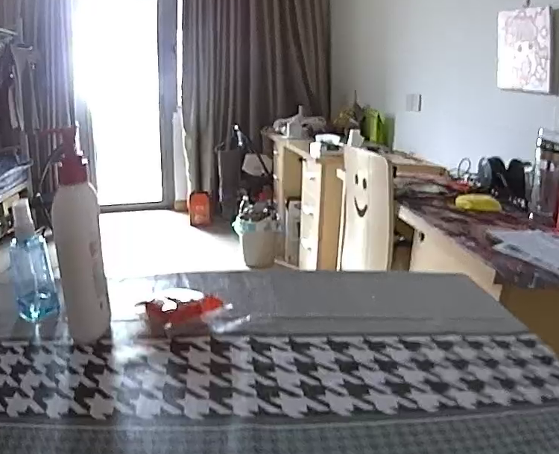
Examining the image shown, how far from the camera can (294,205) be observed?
2.619 meters

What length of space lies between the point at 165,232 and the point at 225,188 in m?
0.539

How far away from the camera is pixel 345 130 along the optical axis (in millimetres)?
2762

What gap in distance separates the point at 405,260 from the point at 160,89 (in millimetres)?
3174

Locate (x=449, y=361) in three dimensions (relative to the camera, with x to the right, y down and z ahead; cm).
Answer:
(15.6, 11.4, 38.2)

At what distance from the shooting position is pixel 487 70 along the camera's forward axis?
1.532 meters

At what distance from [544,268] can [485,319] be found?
29.5 centimetres

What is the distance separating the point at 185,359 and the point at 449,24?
1914mm

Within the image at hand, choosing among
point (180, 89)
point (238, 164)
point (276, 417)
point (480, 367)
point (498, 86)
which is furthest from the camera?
point (180, 89)

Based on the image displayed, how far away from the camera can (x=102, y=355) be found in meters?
0.364

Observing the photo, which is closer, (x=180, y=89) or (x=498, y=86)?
(x=498, y=86)

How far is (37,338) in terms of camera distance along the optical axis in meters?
0.386

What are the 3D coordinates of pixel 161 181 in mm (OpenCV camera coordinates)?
(-1005, -420, 3882)

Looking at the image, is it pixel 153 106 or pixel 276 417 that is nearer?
pixel 276 417

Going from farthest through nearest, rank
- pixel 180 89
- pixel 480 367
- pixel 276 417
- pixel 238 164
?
1. pixel 180 89
2. pixel 238 164
3. pixel 480 367
4. pixel 276 417

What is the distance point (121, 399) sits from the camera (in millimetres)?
307

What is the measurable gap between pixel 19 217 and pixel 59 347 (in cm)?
14.0

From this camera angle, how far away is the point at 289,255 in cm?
264.1

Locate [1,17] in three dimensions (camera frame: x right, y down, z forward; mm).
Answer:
(-2225, -1968, 3091)

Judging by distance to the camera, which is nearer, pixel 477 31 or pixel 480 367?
pixel 480 367

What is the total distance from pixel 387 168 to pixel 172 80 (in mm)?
3102

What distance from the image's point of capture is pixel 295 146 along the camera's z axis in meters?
2.264

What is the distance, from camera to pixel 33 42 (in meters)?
3.203
